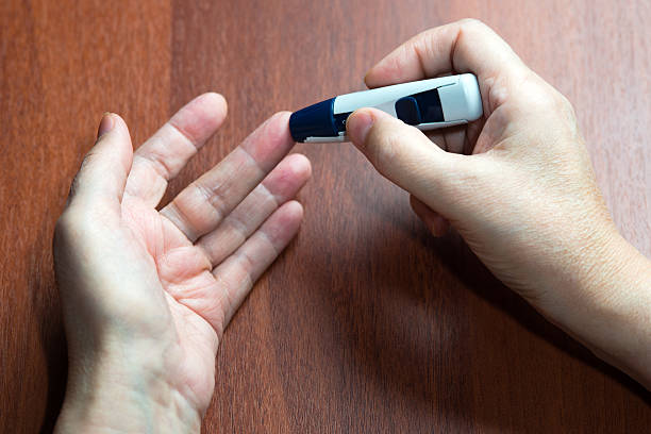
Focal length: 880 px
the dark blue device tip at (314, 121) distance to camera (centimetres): 44.2
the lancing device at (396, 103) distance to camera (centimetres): 42.7
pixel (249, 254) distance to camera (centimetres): 46.2
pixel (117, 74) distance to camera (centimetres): 48.5
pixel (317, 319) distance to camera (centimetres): 45.6
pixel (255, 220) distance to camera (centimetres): 47.3
